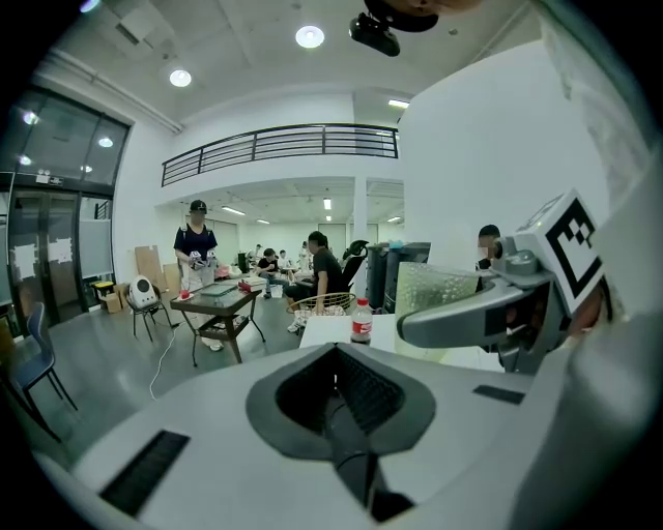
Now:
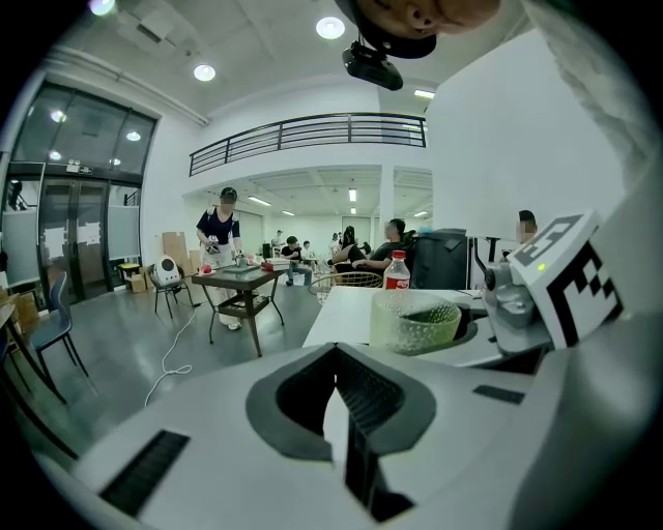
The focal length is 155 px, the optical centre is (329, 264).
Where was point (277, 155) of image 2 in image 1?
[251, 166]
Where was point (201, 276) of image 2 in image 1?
[180, 302]
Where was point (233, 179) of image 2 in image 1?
[207, 190]
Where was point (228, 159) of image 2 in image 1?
[201, 169]
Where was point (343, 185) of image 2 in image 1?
[318, 195]
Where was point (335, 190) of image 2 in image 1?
[309, 200]
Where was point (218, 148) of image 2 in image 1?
[191, 157]
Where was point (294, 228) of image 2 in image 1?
[269, 235]
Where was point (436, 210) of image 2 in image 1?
[407, 217]
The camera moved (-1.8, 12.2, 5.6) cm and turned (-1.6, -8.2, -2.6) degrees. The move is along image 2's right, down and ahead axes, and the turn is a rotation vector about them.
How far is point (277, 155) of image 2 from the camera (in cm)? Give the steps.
In image 1: (251, 166)
Lens distortion: too large to triangulate
Estimated depth ≈ 283.0 cm
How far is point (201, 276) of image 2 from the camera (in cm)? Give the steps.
In image 1: (180, 302)
Lens distortion: too large to triangulate
Estimated depth ≈ 104.4 cm
